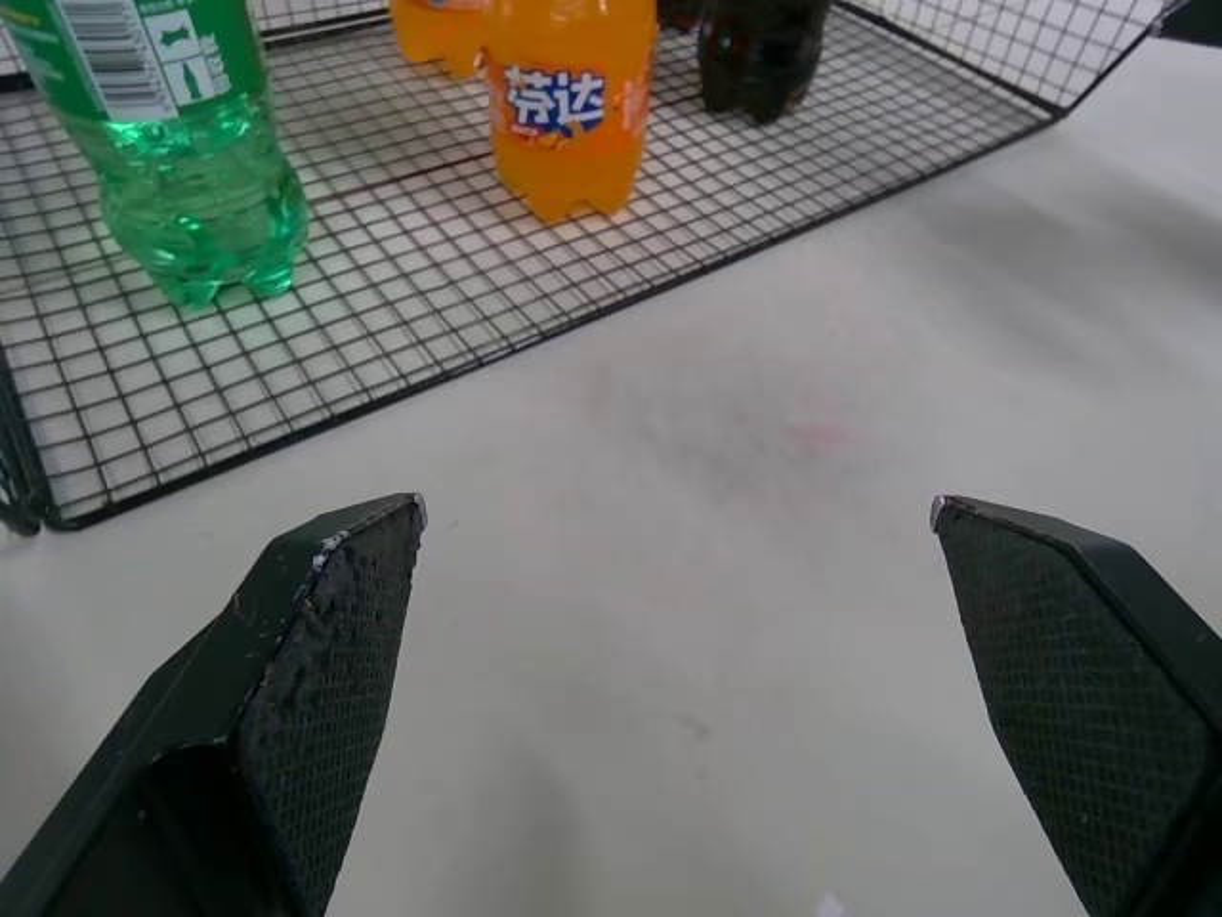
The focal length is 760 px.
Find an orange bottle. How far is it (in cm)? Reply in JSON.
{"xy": [566, 62], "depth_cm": 26.0}
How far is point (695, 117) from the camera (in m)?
0.39
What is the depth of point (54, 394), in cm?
24.2
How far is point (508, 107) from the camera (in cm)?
28.1
